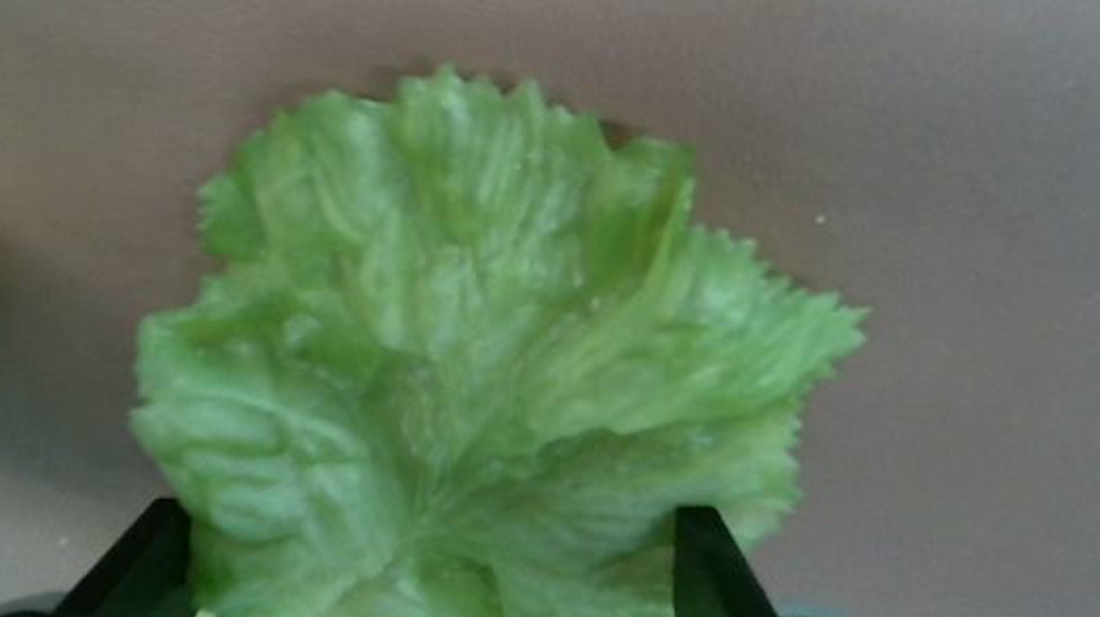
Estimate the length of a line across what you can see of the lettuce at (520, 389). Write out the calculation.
Actual size ~ 11.6 cm
Endpoints: (131, 416), (830, 369)
Size in the image = sqrt((830 - 131)**2 + (416 - 369)**2) = 701 px
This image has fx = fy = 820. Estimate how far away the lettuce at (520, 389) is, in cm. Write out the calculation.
Depth = focal length * actual size / size in the image = 820 * 11.6 / 701 = 13.6 cm
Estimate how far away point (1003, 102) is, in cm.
12.3
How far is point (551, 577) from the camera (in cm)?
14.1
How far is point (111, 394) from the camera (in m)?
0.16
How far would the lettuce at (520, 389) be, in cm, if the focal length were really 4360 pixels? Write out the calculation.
Depth = focal length * actual size / size in the image = 4360 * 11.6 / 701 = 72.1 cm
